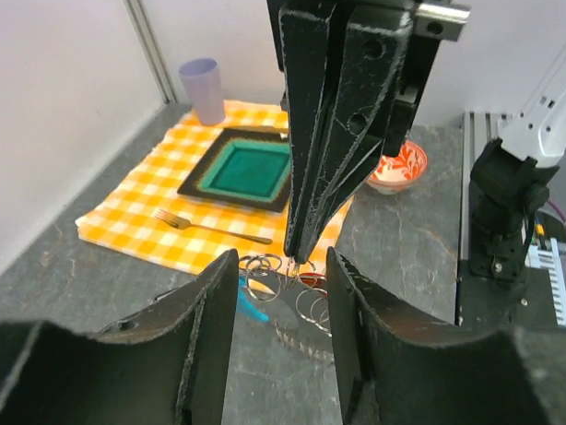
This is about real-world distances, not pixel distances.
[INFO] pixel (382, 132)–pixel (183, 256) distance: 17.9 inches
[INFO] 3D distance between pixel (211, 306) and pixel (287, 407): 15.1 inches
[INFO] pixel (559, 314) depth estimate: 17.6 inches
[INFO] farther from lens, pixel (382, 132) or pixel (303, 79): pixel (382, 132)
